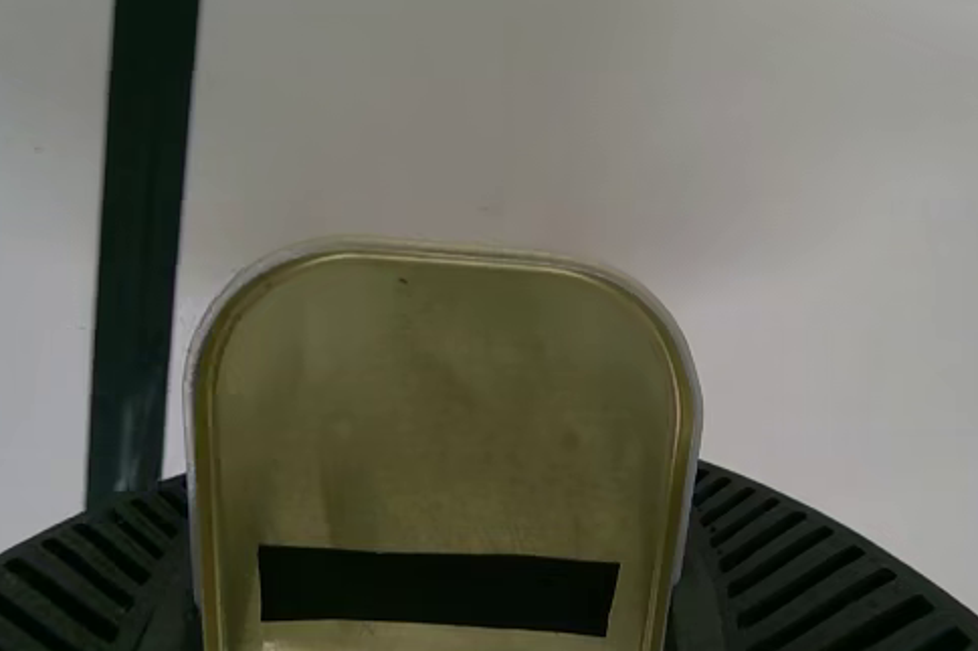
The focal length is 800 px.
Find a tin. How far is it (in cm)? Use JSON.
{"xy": [441, 407], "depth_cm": 9.0}
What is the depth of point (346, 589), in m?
0.09
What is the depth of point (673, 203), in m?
0.19
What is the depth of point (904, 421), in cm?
20.3
